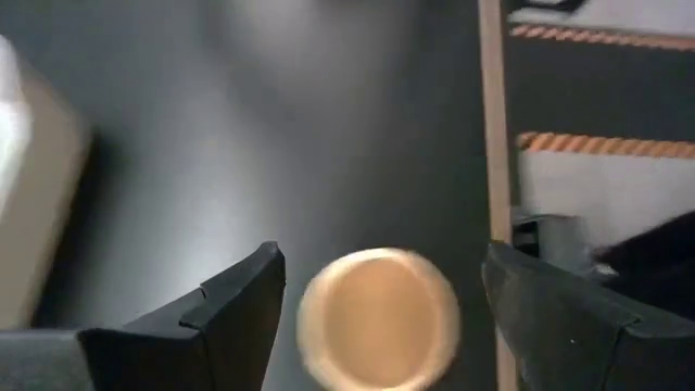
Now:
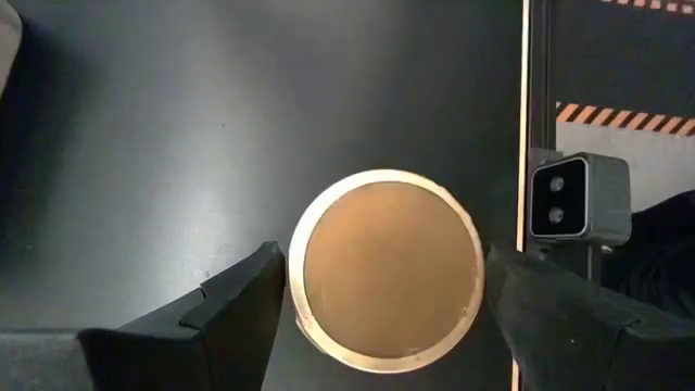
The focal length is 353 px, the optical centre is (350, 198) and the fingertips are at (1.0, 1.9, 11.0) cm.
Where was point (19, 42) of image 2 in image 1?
[83, 142]
